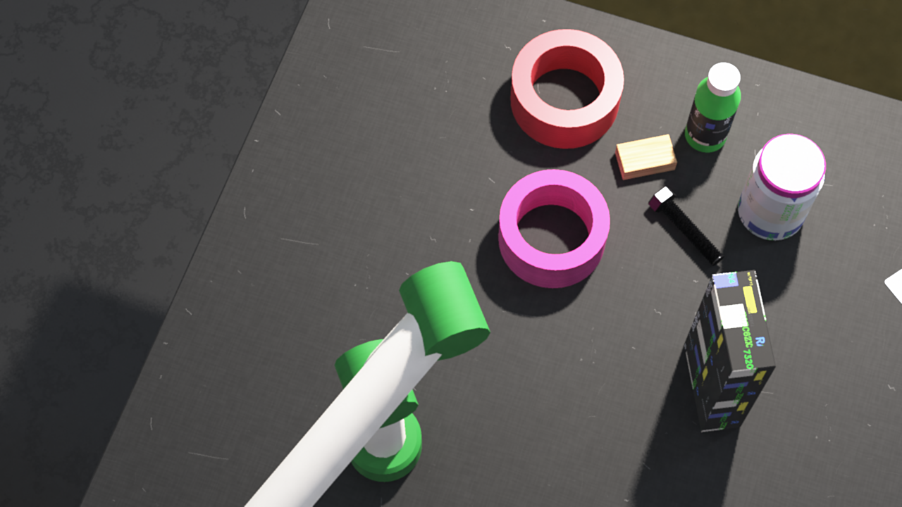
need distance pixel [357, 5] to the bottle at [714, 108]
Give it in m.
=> ~0.41 m
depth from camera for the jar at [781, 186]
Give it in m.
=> ~1.49 m
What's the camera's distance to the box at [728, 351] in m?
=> ~1.36 m
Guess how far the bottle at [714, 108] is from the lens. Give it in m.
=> ~1.55 m
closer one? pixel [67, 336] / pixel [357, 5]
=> pixel [357, 5]
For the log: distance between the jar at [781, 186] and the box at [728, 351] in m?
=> ~0.21 m
